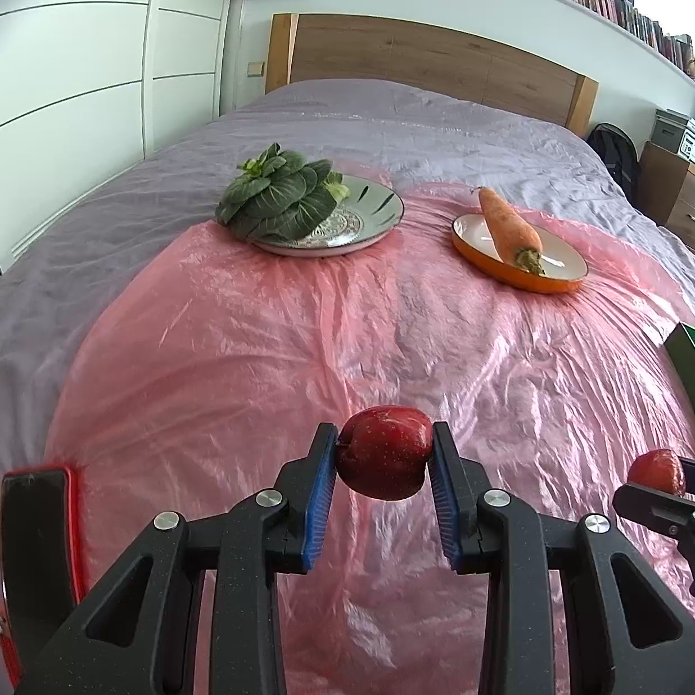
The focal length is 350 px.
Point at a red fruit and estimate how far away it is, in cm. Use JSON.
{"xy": [382, 452], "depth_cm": 10.1}
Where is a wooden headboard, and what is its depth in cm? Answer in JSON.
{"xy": [457, 64], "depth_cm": 113.7}
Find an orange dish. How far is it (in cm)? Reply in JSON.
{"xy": [563, 264], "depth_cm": 36.9}
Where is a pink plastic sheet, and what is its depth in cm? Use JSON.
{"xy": [207, 376], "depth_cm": 17.8}
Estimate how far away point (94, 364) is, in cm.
15.8
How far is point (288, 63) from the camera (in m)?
1.15
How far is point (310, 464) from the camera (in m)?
0.09
